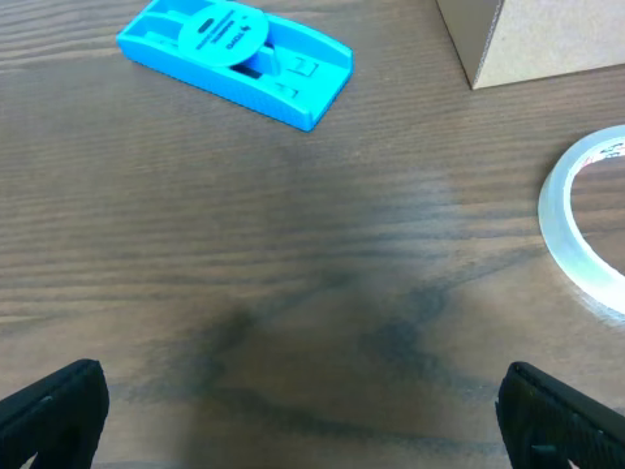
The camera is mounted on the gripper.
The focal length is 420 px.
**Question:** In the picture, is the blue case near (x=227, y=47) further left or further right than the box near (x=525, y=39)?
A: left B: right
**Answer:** A

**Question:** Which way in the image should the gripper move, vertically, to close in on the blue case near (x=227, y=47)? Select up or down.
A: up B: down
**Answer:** A

